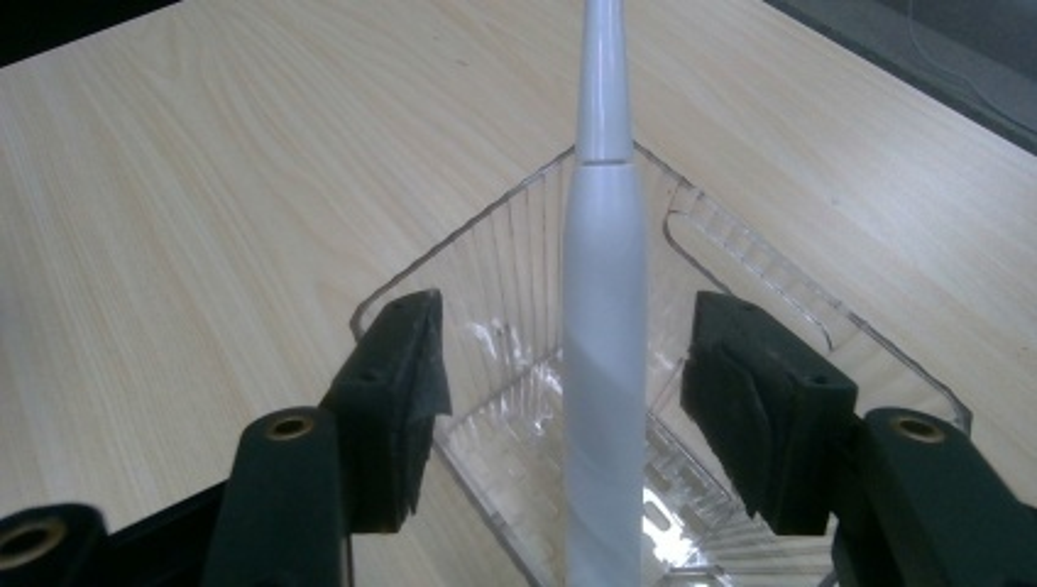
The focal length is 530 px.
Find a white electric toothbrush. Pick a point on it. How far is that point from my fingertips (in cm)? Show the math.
Where the fingertips would meet: pixel (559, 324), depth ≈ 11.2 cm
White electric toothbrush: pixel (607, 258), depth ≈ 13.5 cm
Forward = object depth - fingertip depth = 13.5 - 11.2 = 2.3 cm
Right of the fingertips ≈ 1.4 cm
Down from the fingertips ≈ -1.5 cm
Straight-line distance = √(forward² + right² + down²) = √(2.3² + 1.4² + (-1.5)²) = 3.1 cm
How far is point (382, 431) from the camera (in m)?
0.071
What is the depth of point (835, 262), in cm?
26.9
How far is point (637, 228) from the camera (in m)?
0.137
